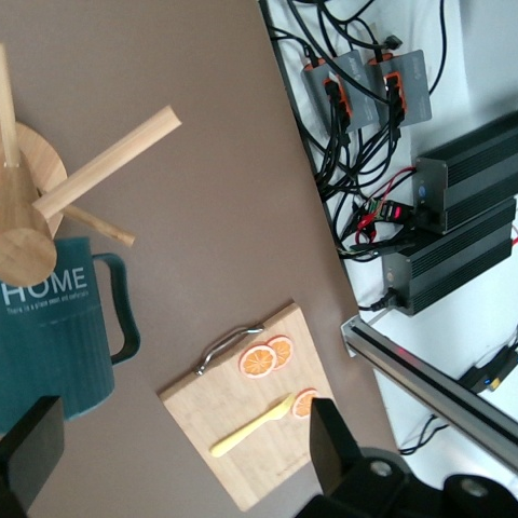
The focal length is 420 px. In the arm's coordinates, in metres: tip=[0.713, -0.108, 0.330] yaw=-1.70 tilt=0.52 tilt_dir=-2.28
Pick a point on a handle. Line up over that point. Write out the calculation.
Handle: at (117, 267)
Where the gripper would land: (66, 223)
Error right in the image: about 0.016 m
Error up in the image: about 0.003 m
Image right, in the arm's axes = (cos(yaw), sin(yaw)) = (cos(-1.70), sin(-1.70)) = (-0.129, -0.992)
Image up, in the arm's axes = (-sin(yaw), cos(yaw)) = (0.992, -0.129)
Move = error right * image right + error up * image up = 0.016 * (-0.129, -0.992) + 0.003 * (0.992, -0.129) = (0.001, -0.016) m
Target = tip + move = (0.713, -0.108) + (0.001, -0.016) = (0.714, -0.124) m
Length of the move = sqrt(0.001^2 + (-0.016)^2) = 0.016 m
Lined up already (within 0.02 m)? 0.016 < 0.02, so yes
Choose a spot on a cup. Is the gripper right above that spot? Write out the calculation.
Cup: at (32, 342)
Where the gripper would land: (66, 223)
Error right in the image: about -0.050 m
Error up in the image: about 0.005 m (measured parallel to the ground, though from here the point appears below the landing spot)
Image right, in the arm's axes = (cos(yaw), sin(yaw)) = (cos(-1.70), sin(-1.70)) = (-0.129, -0.992)
Image up, in the arm's axes = (-sin(yaw), cos(yaw)) = (0.992, -0.129)
Move = error right * image right + error up * image up = -0.050 * (-0.129, -0.992) + 0.005 * (0.992, -0.129) = (0.011, 0.049) m
Target = tip + move = (0.713, -0.108) + (0.011, 0.049) = (0.724, -0.059) m
Length of the move = sqrt(0.011^2 + 0.049^2) = 0.050 m
Lined up (within 0.02 m)? 0.050 >= 0.02, so no
